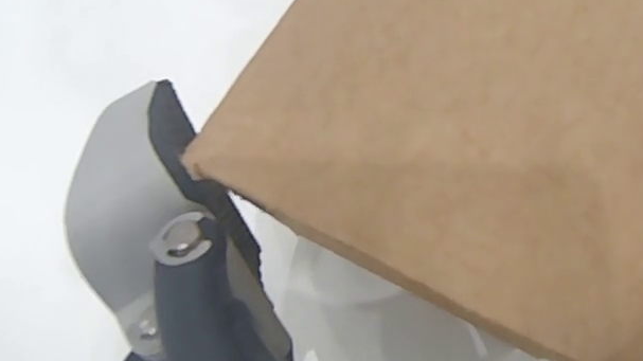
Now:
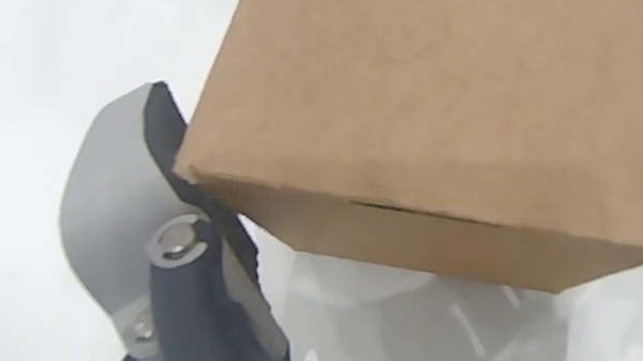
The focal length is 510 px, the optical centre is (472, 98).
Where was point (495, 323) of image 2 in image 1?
hidden
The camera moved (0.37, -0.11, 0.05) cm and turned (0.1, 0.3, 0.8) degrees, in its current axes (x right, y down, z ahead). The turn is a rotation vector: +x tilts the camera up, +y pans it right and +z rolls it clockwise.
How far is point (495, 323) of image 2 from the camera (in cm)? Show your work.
In image 1: hidden, so can't triangulate
Depth by eye ~ 14.9 cm
